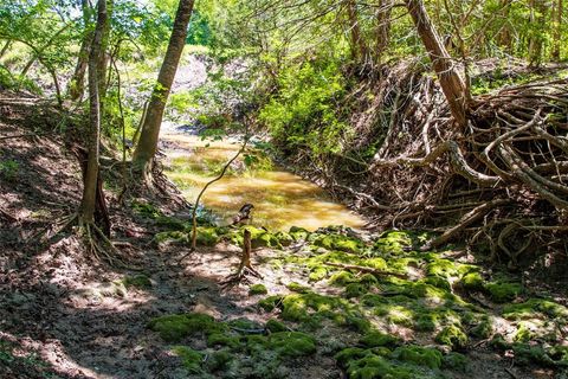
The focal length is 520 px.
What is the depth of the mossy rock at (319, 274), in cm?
761.3
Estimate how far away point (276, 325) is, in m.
5.746
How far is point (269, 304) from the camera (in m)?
6.422
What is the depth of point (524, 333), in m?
5.984
